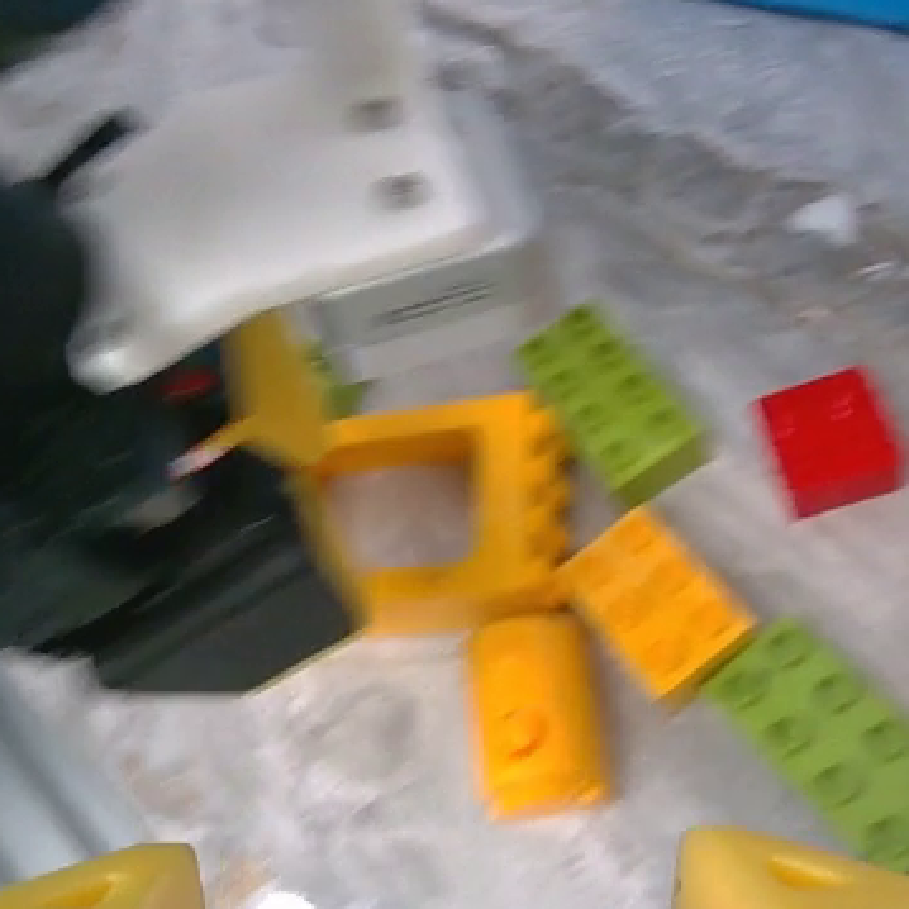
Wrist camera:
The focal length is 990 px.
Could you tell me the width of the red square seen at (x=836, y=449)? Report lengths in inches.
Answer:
1.2
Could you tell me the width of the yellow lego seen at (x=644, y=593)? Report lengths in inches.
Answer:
1.3
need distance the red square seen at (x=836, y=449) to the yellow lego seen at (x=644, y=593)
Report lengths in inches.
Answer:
2.5
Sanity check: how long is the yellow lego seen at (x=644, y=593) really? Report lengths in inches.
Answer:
1.9
